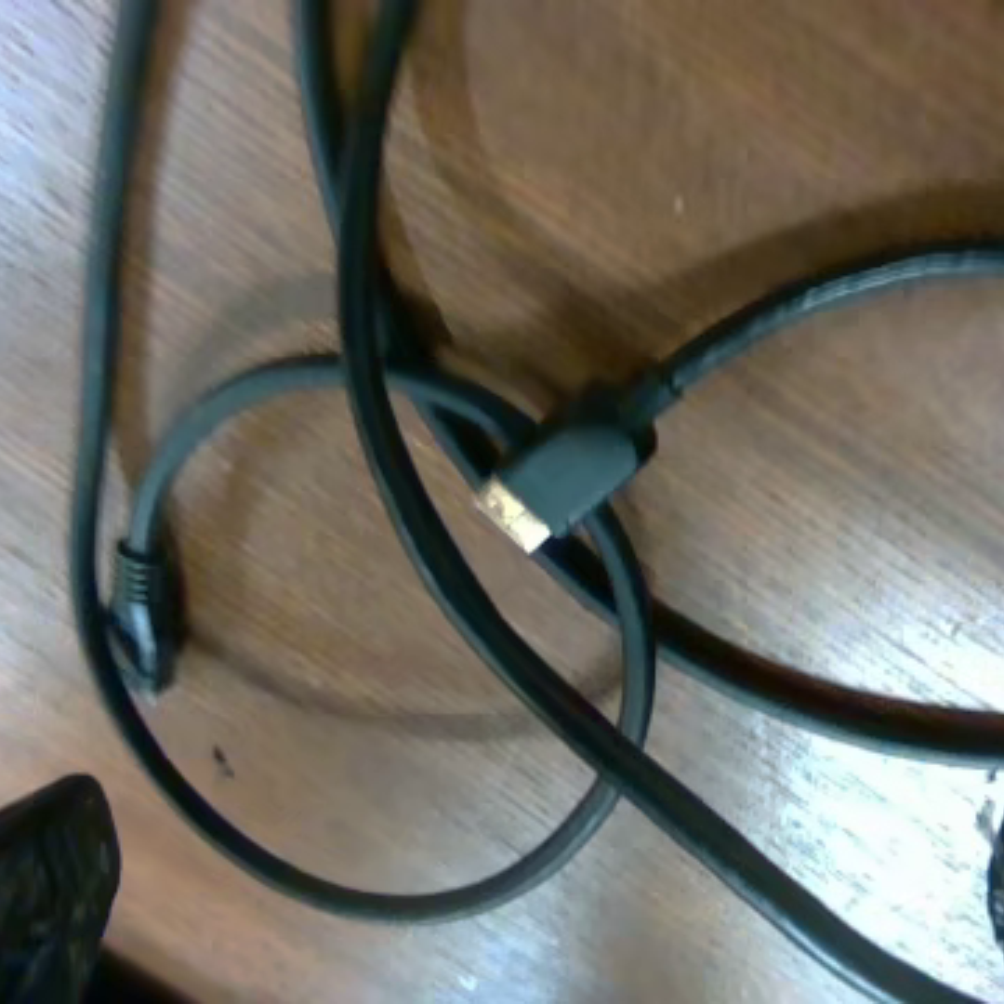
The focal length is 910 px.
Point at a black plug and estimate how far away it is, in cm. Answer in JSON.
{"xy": [589, 447], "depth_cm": 13.4}
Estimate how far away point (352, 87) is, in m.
0.14
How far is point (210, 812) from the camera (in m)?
0.20
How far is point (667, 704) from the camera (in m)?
0.17
